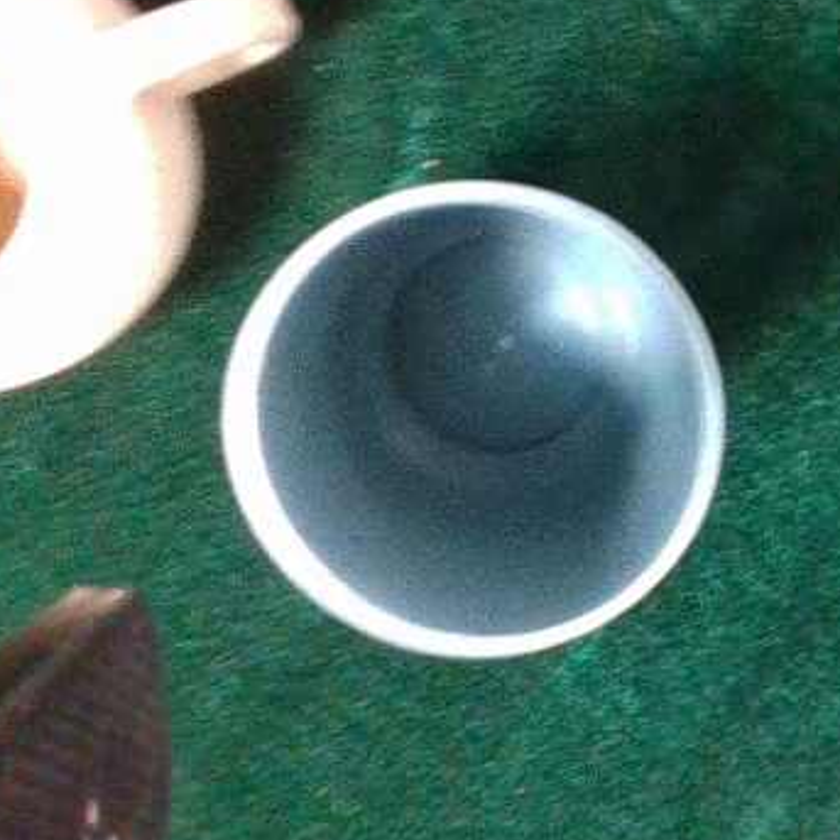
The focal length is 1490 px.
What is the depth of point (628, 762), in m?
0.336
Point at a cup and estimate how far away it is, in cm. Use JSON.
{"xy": [476, 385], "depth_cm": 32.0}
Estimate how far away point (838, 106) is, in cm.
31.9
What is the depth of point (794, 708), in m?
0.336
